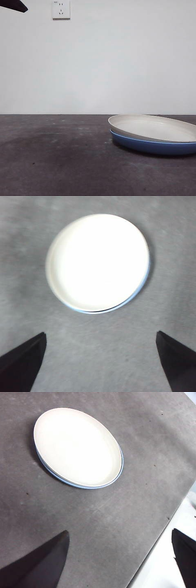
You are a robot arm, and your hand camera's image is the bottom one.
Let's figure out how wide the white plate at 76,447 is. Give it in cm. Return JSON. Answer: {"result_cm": 21.2}
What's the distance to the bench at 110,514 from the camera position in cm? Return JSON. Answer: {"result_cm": 40.5}
